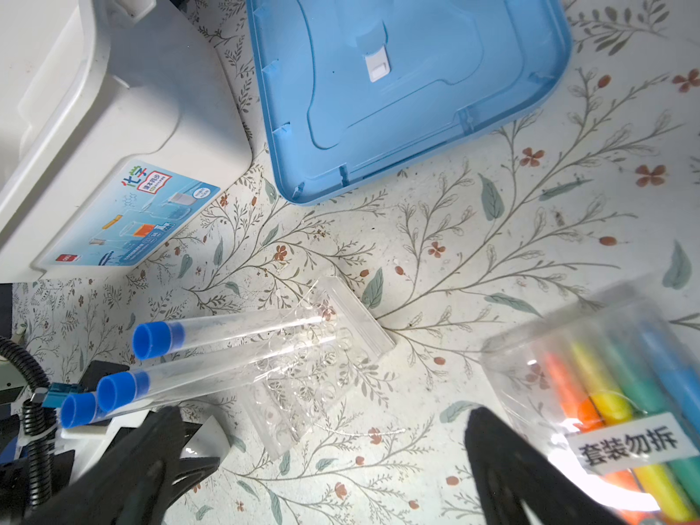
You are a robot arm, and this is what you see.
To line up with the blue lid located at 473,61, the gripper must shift right.
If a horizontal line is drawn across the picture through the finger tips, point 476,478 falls below it.
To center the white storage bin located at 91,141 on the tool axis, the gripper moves 17 cm to the left and 6 cm up.
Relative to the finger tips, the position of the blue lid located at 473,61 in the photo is higher.
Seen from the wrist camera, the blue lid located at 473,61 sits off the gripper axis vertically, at 11 cm up.
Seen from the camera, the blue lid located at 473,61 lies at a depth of 23 cm.
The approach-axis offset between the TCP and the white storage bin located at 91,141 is 17 cm.
